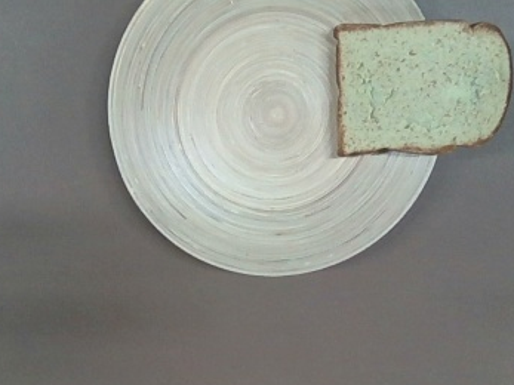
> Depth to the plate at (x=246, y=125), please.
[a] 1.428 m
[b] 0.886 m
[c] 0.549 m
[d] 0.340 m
[c] 0.549 m
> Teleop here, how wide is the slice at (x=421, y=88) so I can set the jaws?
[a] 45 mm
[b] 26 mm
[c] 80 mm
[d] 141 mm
[d] 141 mm
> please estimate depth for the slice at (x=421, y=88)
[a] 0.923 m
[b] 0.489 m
[b] 0.489 m
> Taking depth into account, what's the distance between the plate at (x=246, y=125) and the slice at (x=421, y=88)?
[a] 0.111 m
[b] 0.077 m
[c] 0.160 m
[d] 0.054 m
[c] 0.160 m
